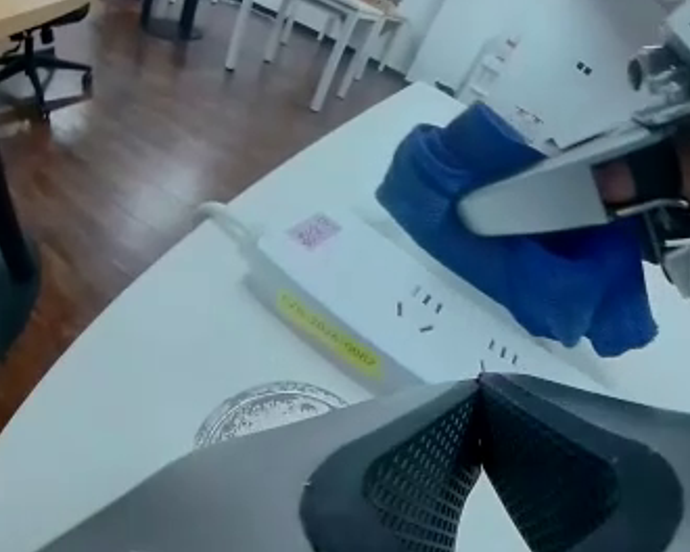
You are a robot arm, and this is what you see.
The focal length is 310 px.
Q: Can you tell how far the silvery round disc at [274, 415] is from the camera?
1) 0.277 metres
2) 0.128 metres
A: 2
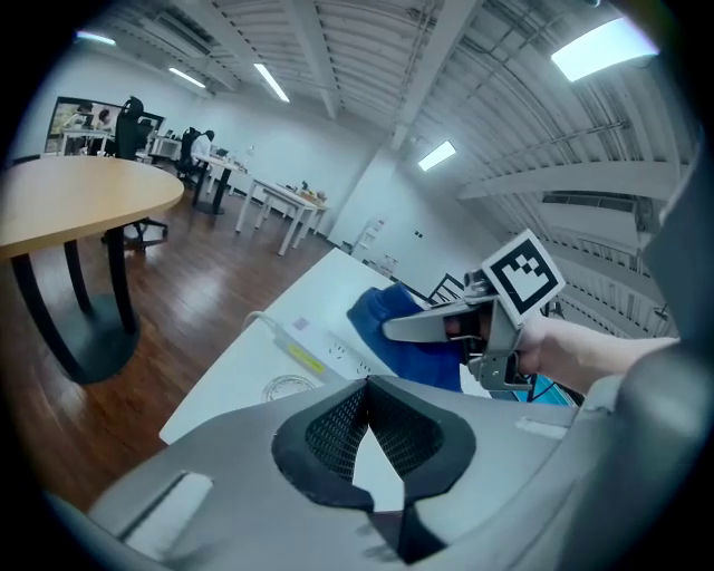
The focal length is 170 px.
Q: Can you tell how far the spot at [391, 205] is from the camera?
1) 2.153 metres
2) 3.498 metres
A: 2
